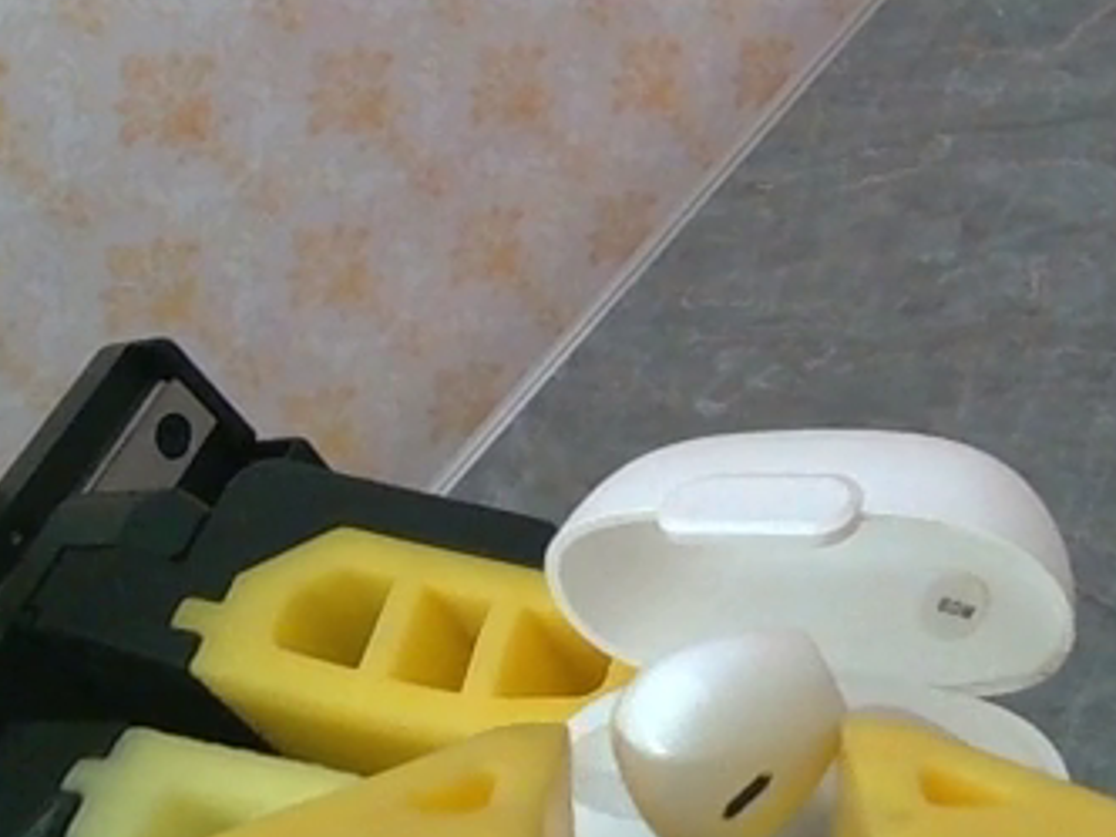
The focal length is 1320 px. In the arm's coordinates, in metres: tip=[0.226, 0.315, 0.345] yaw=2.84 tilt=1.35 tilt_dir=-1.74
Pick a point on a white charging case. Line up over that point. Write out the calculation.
White charging case: at (909, 552)
Spot straight below the gripper: (707, 785)
Error right in the image ≈ 0.017 m
Error up in the image ≈ 0.016 m
Image right, in the arm's axes = (cos(yaw), sin(yaw)) = (cos(2.84), sin(2.84)) = (-0.955, 0.297)
Image up, in the arm's axes = (-sin(yaw), cos(yaw)) = (-0.297, -0.955)
Move = error right × image right + error up × image up = 0.017 × (-0.955, 0.297) + 0.016 × (-0.297, -0.955) = (-0.021, -0.010) m
New position = tip + move = (0.226, 0.315) + (-0.021, -0.010) = (0.205, 0.305) m
Distance to move = √((-0.021)² + (-0.010)²) = 0.023 m
Lined up to begin with (within 0.02 m)? 0.023 ≥ 0.02, so no
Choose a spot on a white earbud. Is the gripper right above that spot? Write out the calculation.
White earbud: at (724, 731)
Spot straight below the gripper: (707, 785)
Error right in the image ≈ 0.002 m
Error up in the image ≈ 0.003 m
Image right, in the arm's axes = (cos(yaw), sin(yaw)) = (cos(2.84), sin(2.84)) = (-0.955, 0.297)
Image up, in the arm's axes = (-sin(yaw), cos(yaw)) = (-0.297, -0.955)
Move = error right × image right + error up × image up = 0.002 × (-0.955, 0.297) + 0.003 × (-0.297, -0.955) = (-0.003, -0.002) m
New position = tip + move = (0.226, 0.315) + (-0.003, -0.002) = (0.223, 0.313) m
Distance to move = √((-0.003)² + (-0.002)²) = 0.004 m
Lined up (within 0.02 m)? 0.004 < 0.02, so yes
